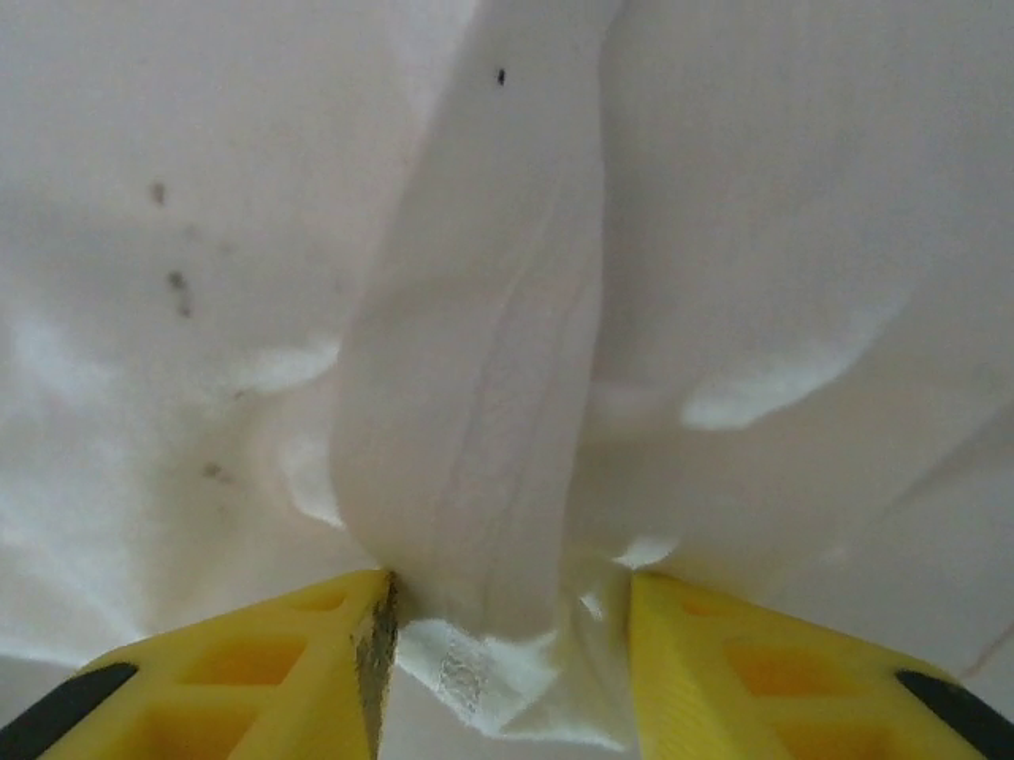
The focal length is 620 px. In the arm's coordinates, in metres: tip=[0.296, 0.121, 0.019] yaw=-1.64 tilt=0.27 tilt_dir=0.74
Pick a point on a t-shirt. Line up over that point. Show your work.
T-shirt: at (476, 412)
Where the gripper would land: (512, 602)
Offset right in the picture ≈ -0.005 m
Offset up in the picture ≈ 0.031 m
Picture right, in the arm's axes = (cos(yaw), sin(yaw)) = (cos(-1.64), sin(-1.64)) = (-0.069, -0.998)
Picture up, in the arm's axes = (-sin(yaw), cos(yaw)) = (0.998, -0.069)
Move = offset right × picture right + offset up × picture up = -0.005 × (-0.069, -0.998) + 0.031 × (0.998, -0.069) = (0.031, 0.003) m
Target = tip + move = (0.296, 0.121) + (0.031, 0.003) = (0.327, 0.124) m
Length of the move = √(0.031² + 0.003²) = 0.031 m
Lined up before the move (within 0.02 m)? 0.031 ≥ 0.02, so no
